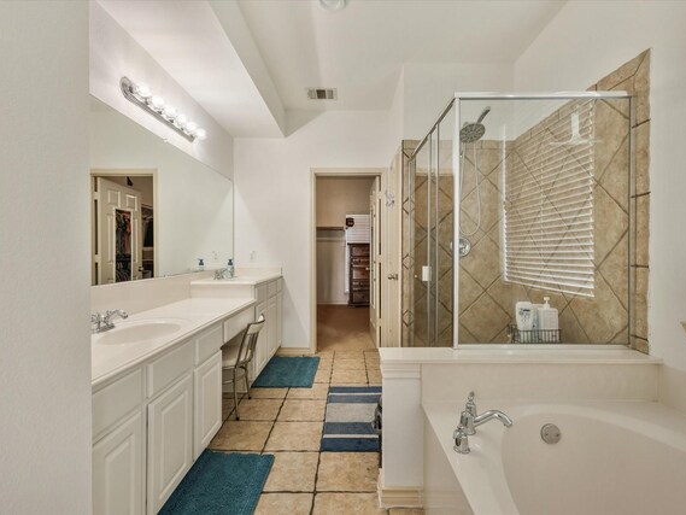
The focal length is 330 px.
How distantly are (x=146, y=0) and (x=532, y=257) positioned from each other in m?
2.52

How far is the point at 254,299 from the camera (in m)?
2.67

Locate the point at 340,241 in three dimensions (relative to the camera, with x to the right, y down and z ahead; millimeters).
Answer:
(-45, -327, 6895)

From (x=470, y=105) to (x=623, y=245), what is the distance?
3.44ft

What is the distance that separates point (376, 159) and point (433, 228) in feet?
4.95

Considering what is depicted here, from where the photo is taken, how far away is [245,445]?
201cm

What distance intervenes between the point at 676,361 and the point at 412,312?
1.59m

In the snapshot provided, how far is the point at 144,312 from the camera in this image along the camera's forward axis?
7.03 ft

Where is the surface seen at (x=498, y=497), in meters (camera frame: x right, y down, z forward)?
(0.44, 0.67, 0.93)

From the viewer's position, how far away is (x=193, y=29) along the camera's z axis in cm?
183

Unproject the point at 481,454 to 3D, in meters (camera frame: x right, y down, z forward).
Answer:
(0.47, 0.67, 1.13)

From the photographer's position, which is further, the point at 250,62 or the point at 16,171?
the point at 250,62

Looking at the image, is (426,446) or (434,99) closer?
(426,446)

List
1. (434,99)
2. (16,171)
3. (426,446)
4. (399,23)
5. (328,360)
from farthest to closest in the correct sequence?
(328,360) → (434,99) → (399,23) → (426,446) → (16,171)

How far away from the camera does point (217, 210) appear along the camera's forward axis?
132 inches

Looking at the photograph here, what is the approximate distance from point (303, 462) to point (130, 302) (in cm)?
138

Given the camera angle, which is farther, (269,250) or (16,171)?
(269,250)

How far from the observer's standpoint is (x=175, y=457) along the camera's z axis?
1525 mm

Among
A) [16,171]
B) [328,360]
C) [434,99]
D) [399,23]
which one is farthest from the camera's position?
[328,360]

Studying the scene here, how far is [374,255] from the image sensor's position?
446 centimetres

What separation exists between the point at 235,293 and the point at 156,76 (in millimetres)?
1631

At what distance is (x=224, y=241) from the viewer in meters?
3.52

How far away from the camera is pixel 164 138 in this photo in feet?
7.68
